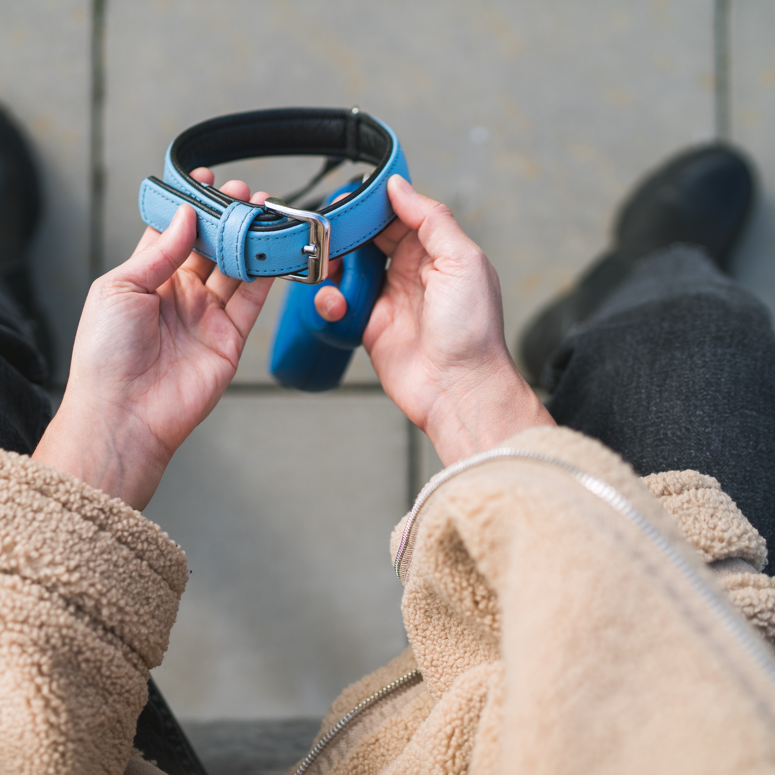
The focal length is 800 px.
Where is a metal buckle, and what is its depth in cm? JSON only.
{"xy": [315, 244], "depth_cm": 45.6}
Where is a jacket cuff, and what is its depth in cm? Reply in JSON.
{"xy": [47, 537], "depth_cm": 36.8}
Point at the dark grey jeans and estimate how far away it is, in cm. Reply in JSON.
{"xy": [695, 391], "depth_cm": 51.7}
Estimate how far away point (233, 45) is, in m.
0.798
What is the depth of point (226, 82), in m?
0.799
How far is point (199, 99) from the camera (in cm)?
79.7
